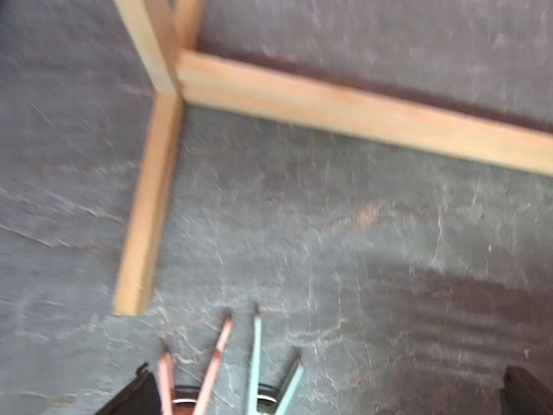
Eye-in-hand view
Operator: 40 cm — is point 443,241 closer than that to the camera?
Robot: Yes.
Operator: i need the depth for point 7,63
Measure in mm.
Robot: 243 mm.
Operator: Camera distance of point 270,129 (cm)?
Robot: 25.3 cm.
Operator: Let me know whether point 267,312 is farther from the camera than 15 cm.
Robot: Yes.
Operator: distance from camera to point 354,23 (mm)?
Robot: 274 mm.
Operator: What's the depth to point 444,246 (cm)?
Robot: 25.3 cm.
